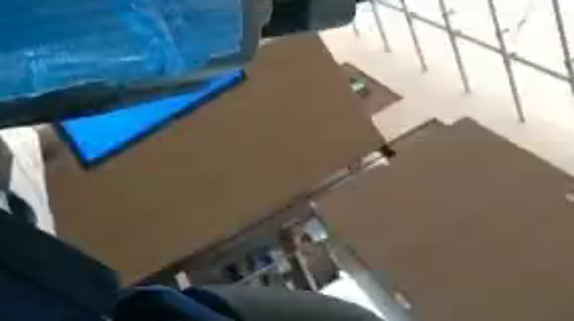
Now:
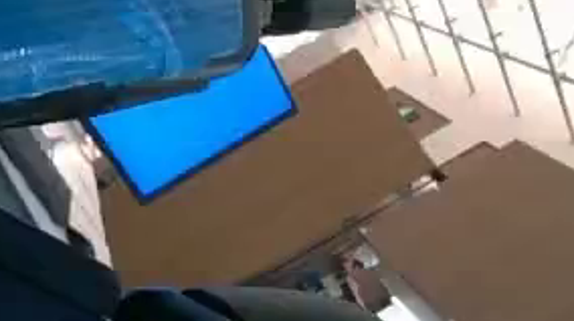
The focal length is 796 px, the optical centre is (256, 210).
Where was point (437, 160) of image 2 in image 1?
[388, 136]
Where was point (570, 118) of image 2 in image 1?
[519, 97]
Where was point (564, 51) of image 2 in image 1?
[515, 30]
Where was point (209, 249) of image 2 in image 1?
[158, 220]
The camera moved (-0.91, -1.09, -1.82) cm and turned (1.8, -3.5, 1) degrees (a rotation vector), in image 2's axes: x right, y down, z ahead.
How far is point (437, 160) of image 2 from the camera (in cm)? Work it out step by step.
In image 1: (388, 136)
Lens distortion: small
With the camera's turn undone = (388, 136) rotated by (-1.8, 3.5, -1) degrees = (437, 158)
Parallax in y = 158 - 160 = -2 px, too small to triangulate
Estimated depth ≈ 443.7 cm
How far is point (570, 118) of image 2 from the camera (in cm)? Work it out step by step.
In image 1: (519, 97)
Lens distortion: small
With the camera's turn undone = (519, 97) rotated by (-1.8, 3.5, -1) degrees = (571, 115)
Parallax in y = 115 - 118 = -3 px, too small to triangulate
Estimated depth ≈ 419.6 cm
